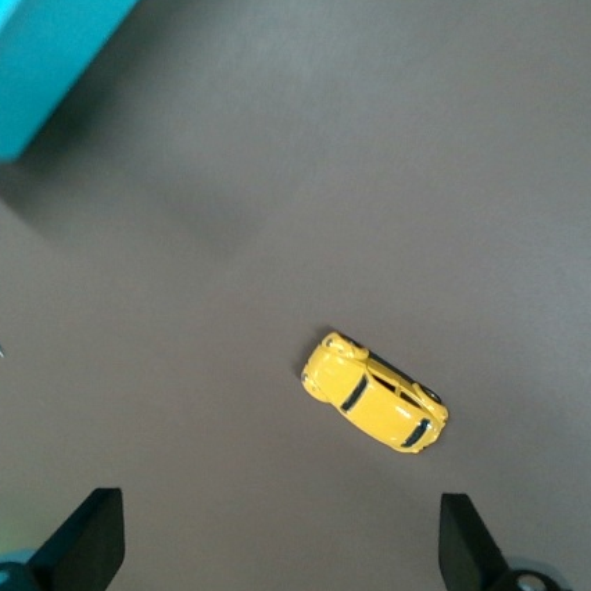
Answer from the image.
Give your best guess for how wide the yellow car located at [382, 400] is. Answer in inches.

roughly 2.0 inches

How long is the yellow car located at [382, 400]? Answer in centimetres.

roughly 10.7 centimetres

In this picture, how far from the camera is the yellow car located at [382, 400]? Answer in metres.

roughly 0.362 metres

